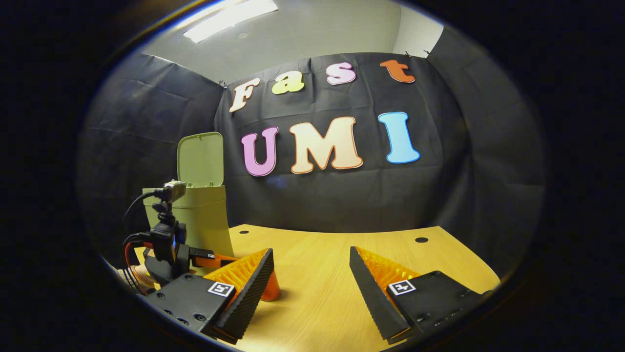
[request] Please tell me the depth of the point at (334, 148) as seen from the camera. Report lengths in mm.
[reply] 766 mm.
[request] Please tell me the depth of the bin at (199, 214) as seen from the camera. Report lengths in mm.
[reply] 277 mm.
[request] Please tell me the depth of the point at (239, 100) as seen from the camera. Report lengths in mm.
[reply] 1033 mm.
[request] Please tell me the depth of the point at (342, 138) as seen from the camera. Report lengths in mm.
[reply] 752 mm.
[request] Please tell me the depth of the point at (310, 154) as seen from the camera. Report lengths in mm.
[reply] 808 mm.
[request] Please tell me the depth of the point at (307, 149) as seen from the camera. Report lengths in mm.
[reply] 816 mm.
